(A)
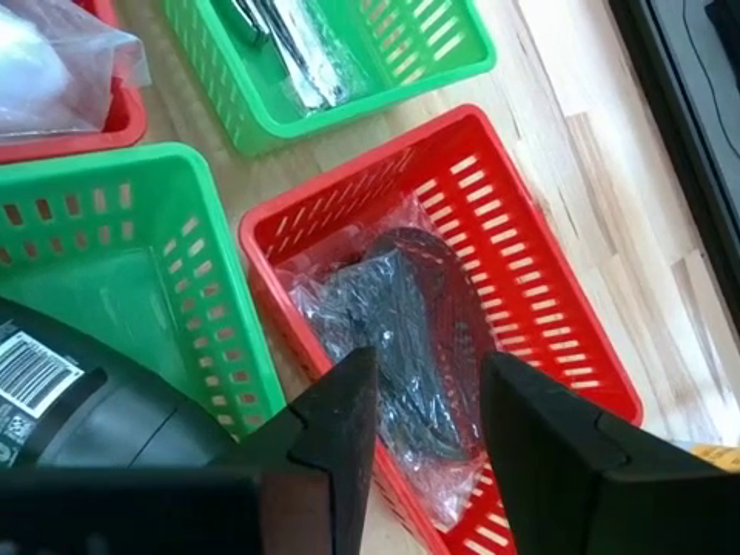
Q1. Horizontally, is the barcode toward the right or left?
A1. left

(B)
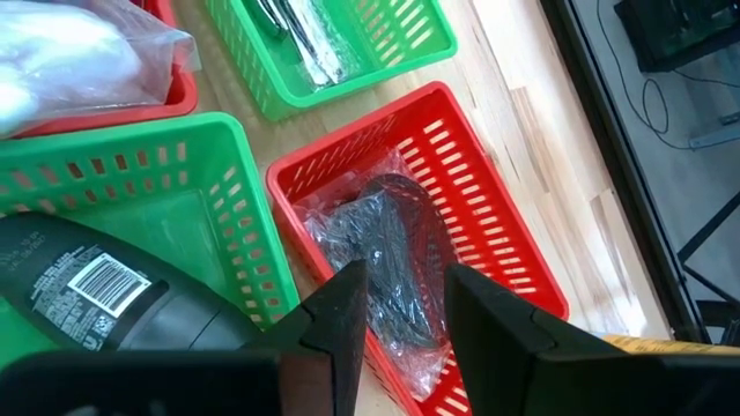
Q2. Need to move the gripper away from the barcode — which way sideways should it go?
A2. right

